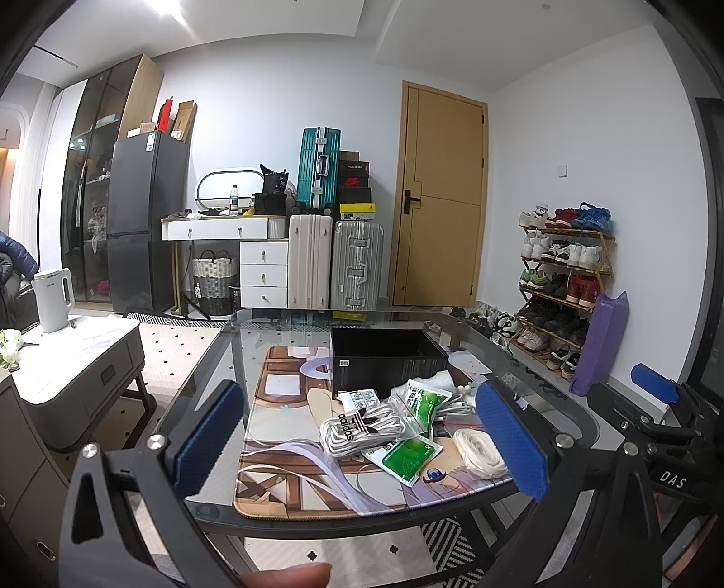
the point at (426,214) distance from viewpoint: 232.7 cm.
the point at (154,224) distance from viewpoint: 154.3 cm.
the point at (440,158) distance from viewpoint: 220.5 cm.
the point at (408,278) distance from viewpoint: 246.5 cm.
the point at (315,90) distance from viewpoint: 187.6 cm.
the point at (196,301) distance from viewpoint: 194.9 cm.
